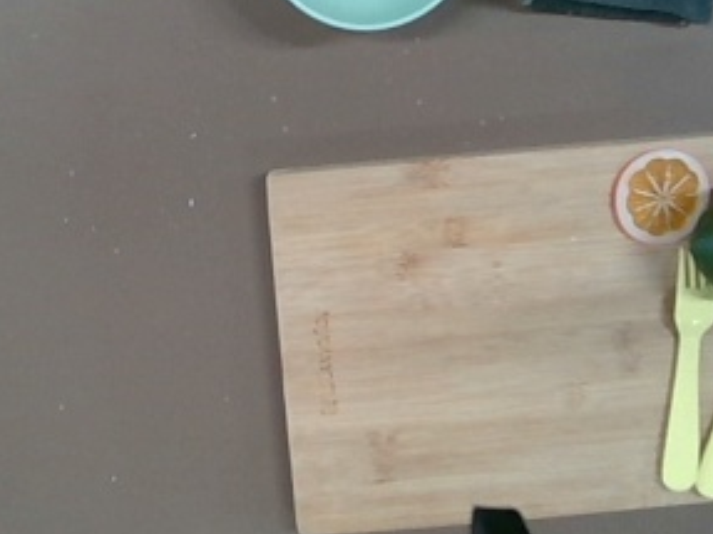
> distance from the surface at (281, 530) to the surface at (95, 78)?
31.6 centimeters
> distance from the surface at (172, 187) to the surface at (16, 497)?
23.2 centimeters
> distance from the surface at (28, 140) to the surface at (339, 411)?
25.3 centimeters
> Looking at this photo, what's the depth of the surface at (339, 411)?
61.1 centimeters
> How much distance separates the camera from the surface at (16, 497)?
62.2 centimeters
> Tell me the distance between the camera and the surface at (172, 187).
57.5 centimeters
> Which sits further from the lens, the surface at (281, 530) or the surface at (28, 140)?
The surface at (281, 530)
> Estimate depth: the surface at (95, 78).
55.3 centimeters
